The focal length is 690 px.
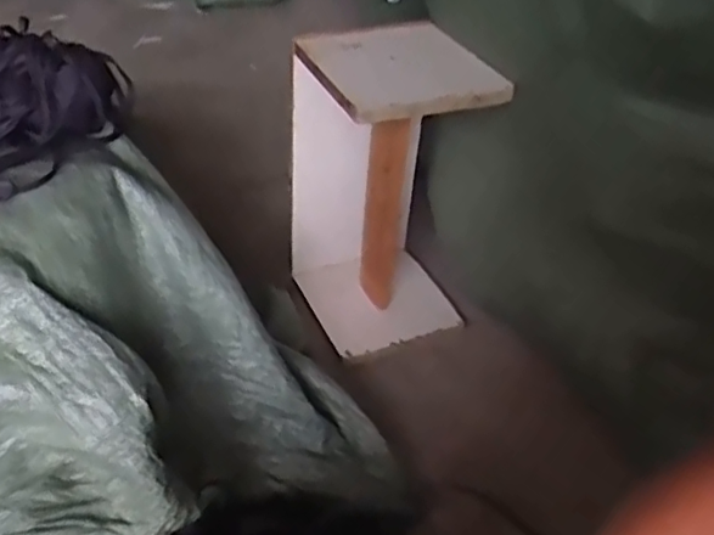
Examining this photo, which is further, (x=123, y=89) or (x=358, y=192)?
(x=358, y=192)

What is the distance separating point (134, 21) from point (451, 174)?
1412 mm

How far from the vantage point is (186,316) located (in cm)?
79.3

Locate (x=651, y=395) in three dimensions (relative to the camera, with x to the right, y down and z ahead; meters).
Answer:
(0.357, 0.156, 0.837)

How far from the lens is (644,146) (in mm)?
718

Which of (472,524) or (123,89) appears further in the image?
(472,524)

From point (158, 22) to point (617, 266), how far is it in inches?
62.25

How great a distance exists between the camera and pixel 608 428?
89.1 cm

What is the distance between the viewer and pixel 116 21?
207.2 centimetres

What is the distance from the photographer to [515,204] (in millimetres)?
939

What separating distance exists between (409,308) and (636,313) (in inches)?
13.96

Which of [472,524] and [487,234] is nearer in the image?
[472,524]

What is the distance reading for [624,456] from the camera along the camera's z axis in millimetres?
889

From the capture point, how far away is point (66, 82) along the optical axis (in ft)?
2.36

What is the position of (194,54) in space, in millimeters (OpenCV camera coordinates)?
(-432, -566, 1832)

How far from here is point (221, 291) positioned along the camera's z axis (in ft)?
2.60

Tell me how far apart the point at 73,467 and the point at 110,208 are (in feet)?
0.85

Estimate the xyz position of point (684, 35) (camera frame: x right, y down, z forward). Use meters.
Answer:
(0.291, -0.206, 0.614)

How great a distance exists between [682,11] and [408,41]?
348mm

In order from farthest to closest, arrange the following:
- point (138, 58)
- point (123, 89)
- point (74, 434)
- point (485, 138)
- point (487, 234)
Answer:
point (138, 58) → point (487, 234) → point (485, 138) → point (123, 89) → point (74, 434)

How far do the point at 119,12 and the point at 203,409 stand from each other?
65.93 inches

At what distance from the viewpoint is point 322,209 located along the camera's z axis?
1.05 meters

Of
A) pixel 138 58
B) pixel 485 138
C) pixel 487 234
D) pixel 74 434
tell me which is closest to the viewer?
pixel 74 434
